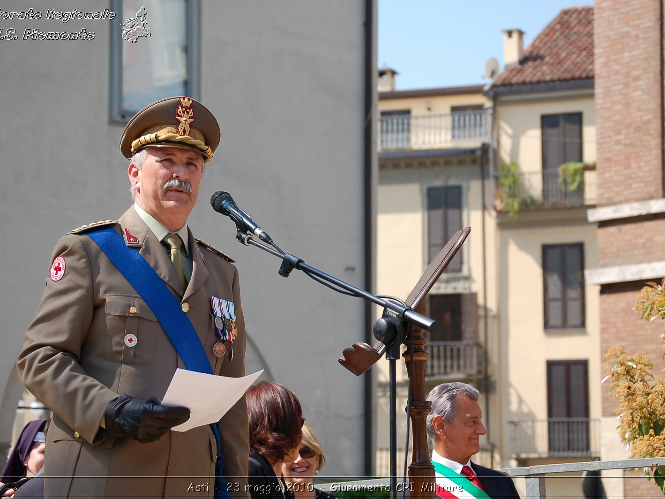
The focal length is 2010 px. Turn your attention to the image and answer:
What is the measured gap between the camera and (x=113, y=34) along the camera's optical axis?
22164 millimetres

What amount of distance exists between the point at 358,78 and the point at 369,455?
16.7ft

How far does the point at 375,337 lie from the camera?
6.69 meters

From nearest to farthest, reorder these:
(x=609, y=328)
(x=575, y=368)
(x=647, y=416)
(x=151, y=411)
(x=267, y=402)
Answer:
(x=151, y=411) < (x=267, y=402) < (x=647, y=416) < (x=609, y=328) < (x=575, y=368)

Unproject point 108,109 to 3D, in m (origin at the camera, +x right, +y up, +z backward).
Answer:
(-2.45, 1.53, -21.99)

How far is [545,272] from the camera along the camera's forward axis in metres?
65.0

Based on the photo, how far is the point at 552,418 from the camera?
63430 mm

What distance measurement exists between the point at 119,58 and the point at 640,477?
1044cm

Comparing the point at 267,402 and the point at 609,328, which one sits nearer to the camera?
the point at 267,402

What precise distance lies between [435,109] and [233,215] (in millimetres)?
64749

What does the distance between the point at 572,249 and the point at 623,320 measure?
33684mm

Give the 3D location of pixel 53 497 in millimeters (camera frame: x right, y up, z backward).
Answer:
(-909, -806, -6528)

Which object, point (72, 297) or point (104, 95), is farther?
point (104, 95)

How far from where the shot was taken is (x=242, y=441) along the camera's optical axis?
24.0ft

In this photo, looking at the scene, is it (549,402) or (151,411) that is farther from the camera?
(549,402)

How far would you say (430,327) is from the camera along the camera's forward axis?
6450 mm

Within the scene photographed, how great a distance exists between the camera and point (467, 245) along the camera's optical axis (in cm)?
6789

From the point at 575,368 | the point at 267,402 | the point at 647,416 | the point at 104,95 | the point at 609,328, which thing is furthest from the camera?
the point at 575,368

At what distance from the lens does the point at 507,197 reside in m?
66.0

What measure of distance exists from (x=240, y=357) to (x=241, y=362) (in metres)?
0.02

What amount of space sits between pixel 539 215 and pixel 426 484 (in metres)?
58.7

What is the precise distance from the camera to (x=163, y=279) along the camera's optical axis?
7.06 meters

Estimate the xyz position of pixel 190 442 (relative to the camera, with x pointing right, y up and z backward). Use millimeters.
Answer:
(-484, -656, -6842)
